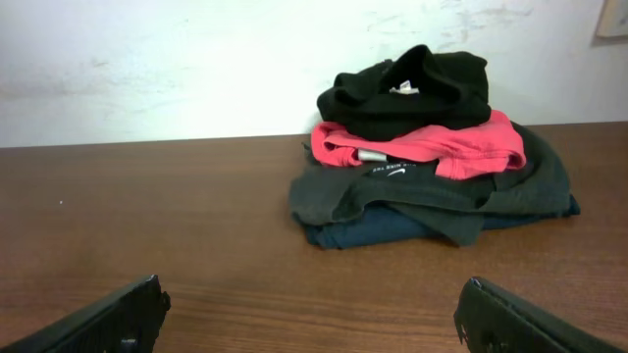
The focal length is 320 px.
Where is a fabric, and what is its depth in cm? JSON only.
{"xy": [332, 191], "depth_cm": 33.4}
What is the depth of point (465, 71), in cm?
39.2
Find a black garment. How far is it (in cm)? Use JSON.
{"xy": [380, 114], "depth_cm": 34.0}
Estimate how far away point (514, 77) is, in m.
0.529
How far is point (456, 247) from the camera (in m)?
0.333
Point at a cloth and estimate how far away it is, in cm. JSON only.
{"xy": [476, 151], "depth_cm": 31.1}
